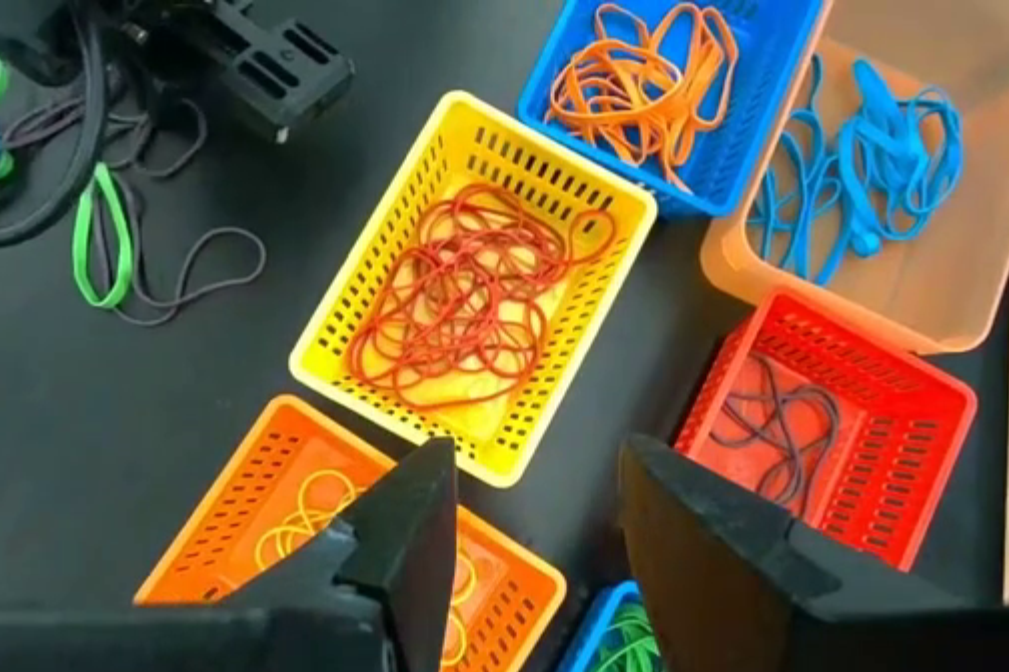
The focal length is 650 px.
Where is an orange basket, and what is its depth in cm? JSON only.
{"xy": [299, 447], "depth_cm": 32.4}
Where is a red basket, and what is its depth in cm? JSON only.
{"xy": [907, 409], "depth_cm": 32.9}
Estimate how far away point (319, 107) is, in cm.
27.3
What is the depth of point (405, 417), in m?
0.309
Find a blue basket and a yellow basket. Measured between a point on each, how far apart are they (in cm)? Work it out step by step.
Blue basket: pixel (775, 53), depth ~ 33.3 cm
Yellow basket: pixel (477, 147), depth ~ 32.7 cm
Offset across the image ~ 16.2 cm
Depth offset = 33.3 - 32.7 = 0.6 cm
Straight-line distance = sqrt(offset across the image**2 + depth offset**2) = sqrt(16.2**2 + 0.6**2) = 16.2 cm
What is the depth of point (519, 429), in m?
0.306
